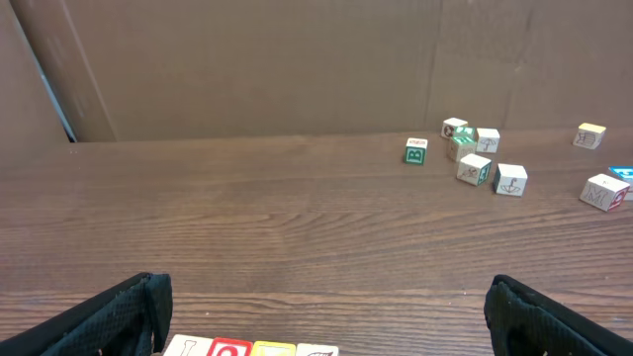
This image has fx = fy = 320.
gripper approach offset of the white cube @ x=510, y=176 ... 0.287 m.
distance, fingertips to the cream cube @ x=605, y=189 ... 0.429 m.
TCP lateral offset to the white cube @ x=510, y=176 ... 0.239 m to the right.
